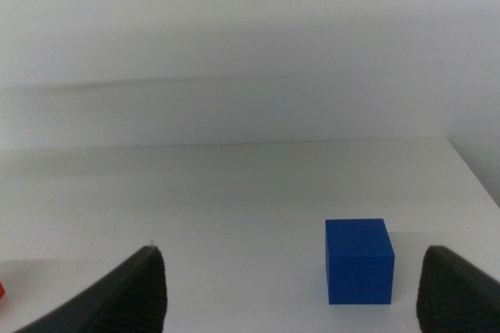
Q1. To grasp the blue cube, what opening width is needed?
a. 1.0 inches
b. 2.0 inches
A1. b.

Q2. What's the camera's distance to the blue cube?
a. 21.4 inches
b. 12.6 inches
A2. b.

